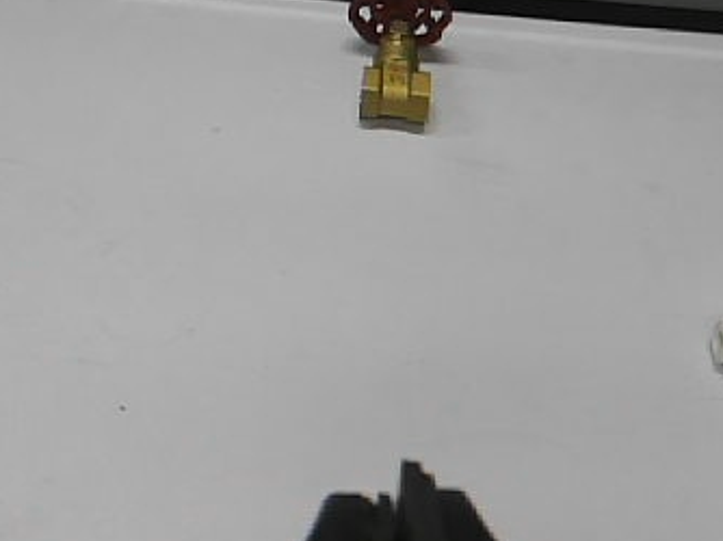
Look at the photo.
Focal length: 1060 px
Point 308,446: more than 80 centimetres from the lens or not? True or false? False.
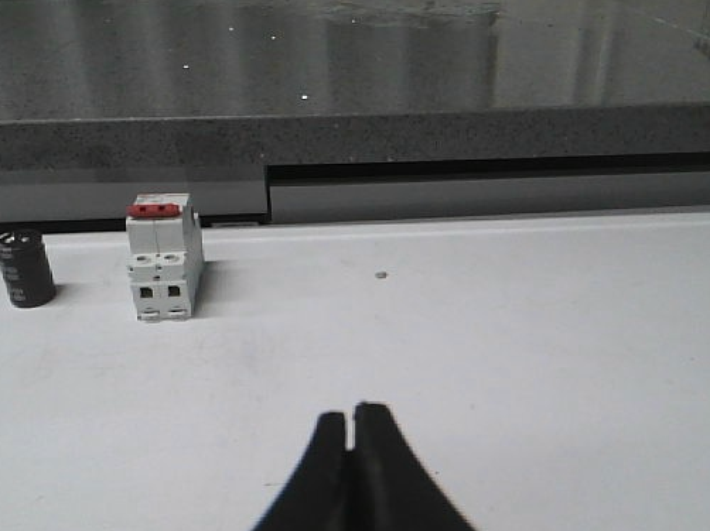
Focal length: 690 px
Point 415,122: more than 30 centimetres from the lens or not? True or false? True.
